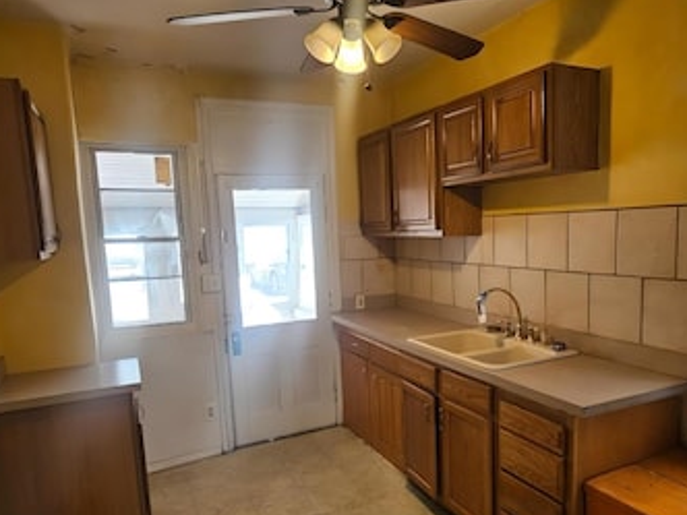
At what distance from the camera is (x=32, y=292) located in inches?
112

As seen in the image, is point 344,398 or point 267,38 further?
point 344,398

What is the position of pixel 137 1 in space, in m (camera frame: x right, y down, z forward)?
(-0.88, -1.11, 2.65)

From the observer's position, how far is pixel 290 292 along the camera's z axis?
3.96m

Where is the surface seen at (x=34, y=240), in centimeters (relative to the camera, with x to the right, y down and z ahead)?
(-121, -5, 235)

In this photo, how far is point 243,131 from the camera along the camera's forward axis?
12.3ft

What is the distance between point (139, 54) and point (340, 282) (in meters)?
1.85

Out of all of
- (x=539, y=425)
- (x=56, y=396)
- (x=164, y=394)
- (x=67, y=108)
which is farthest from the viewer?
(x=164, y=394)

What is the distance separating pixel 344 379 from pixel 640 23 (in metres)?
2.81

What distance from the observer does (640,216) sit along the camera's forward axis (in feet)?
7.16

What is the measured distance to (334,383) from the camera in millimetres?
4062

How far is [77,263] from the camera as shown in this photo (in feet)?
9.60

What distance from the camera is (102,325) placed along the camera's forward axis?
3.42 meters

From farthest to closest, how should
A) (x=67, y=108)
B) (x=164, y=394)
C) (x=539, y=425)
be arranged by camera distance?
(x=164, y=394) > (x=67, y=108) > (x=539, y=425)

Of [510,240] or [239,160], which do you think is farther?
[239,160]

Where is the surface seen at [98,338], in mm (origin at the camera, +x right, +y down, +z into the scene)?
(-1346, 469, 3218)

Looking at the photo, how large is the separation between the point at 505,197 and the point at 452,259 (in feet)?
2.11

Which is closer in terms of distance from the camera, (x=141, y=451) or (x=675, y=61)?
(x=675, y=61)

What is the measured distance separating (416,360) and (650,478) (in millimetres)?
1300

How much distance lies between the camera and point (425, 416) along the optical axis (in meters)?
2.80

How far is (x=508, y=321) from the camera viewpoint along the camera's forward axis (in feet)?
9.83

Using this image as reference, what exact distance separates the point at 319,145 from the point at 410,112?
0.67 metres

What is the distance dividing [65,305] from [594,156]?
263cm
